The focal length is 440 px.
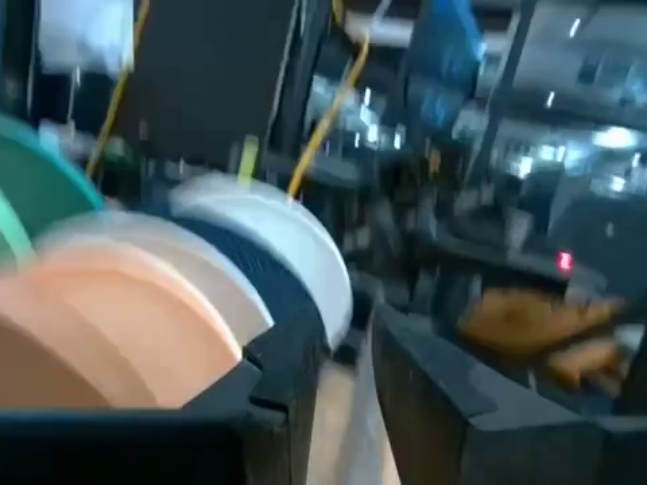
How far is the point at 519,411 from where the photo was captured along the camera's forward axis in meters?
0.059

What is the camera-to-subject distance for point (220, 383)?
0.064 metres

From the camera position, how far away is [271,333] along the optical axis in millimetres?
84

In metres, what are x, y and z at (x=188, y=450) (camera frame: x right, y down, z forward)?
(-0.011, 0.017, 0.035)

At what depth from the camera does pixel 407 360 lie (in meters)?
0.077

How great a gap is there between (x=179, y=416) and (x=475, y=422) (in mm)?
39

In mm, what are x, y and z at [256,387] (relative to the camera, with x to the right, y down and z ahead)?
(-10, 21, 63)

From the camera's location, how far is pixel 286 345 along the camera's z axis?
0.079m

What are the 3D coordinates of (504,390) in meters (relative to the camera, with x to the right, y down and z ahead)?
(0.026, 0.022, 0.066)

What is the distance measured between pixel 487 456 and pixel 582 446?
0.056ft

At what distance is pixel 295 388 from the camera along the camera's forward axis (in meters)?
0.065

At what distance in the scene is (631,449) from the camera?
0.120 ft

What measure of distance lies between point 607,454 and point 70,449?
0.044 metres

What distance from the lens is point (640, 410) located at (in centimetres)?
57.4

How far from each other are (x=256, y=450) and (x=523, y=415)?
0.129ft

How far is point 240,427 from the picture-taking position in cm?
3.4
